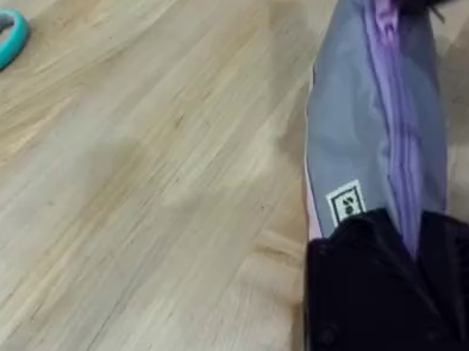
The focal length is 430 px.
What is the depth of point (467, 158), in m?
0.306
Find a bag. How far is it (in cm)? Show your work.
Location: (375, 138)
Endpoints: (306, 114), (442, 114)
Span in the image = 442 - 306 = 136 px
Actual span ≈ 6.7 cm
Depth = focal length * actual span / span in the image = 430 * 6.7 / 136 = 21.2 cm
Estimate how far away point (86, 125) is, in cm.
31.6
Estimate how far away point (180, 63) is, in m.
0.346
